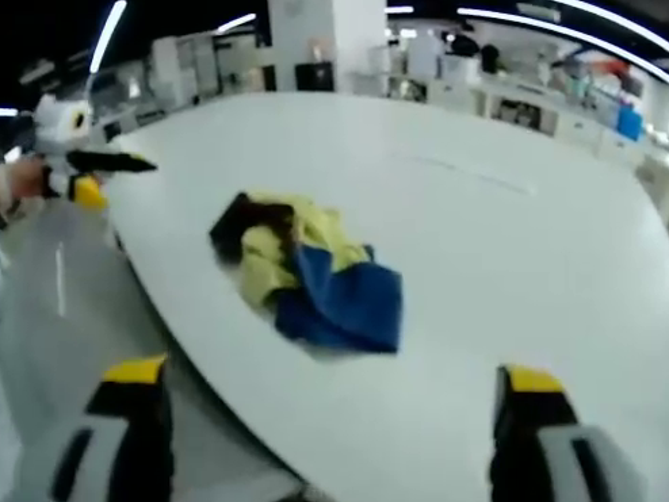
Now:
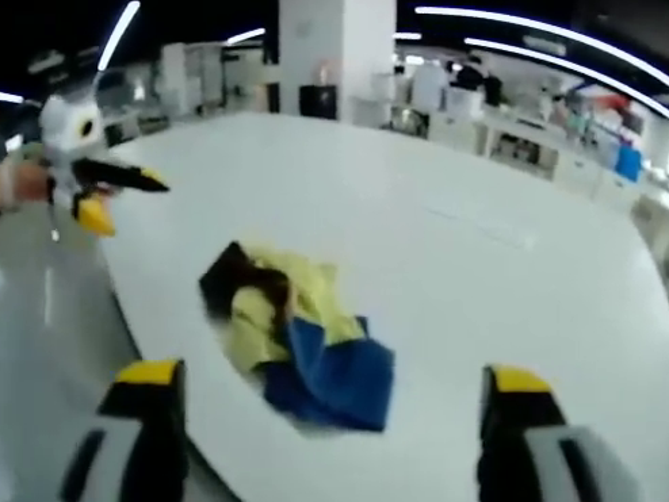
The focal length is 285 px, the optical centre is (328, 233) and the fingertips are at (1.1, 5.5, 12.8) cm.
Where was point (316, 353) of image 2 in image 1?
[325, 276]
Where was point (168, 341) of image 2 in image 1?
[181, 292]
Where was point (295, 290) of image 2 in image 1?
[302, 222]
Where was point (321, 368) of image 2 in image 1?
[331, 290]
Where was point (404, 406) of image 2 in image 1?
[414, 332]
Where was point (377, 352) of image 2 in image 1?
[384, 275]
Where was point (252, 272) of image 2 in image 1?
[259, 212]
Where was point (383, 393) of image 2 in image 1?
[393, 314]
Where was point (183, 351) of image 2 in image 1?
[195, 298]
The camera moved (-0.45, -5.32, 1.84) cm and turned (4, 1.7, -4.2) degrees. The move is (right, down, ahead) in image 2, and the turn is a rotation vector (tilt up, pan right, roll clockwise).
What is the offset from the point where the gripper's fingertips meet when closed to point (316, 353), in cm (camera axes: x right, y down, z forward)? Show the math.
In image 1: (325, 276)
Lens distortion: too large to triangulate
Estimated depth ≈ 25.4 cm
Right of the camera ≈ -1.1 cm
Down from the camera ≈ 11.4 cm
From the fingertips = (right, down, depth) - fingertips = (-1.1, 11.4, 25.4) - (1.1, 5.5, 12.8) = (-2.2, 5.9, 12.6) cm
If I closed now, would that point be between the fingertips? no
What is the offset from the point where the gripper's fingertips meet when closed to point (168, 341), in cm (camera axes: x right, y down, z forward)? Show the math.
In image 1: (181, 292)
Lens distortion: too large to triangulate
Estimated depth ≈ 28.6 cm
Right of the camera ≈ -19.2 cm
Down from the camera ≈ 13.0 cm
From the fingertips = (right, down, depth) - fingertips = (-19.2, 13.0, 28.6) - (1.1, 5.5, 12.8) = (-20.3, 7.5, 15.8) cm
If I closed now, would that point be between the fingertips? no
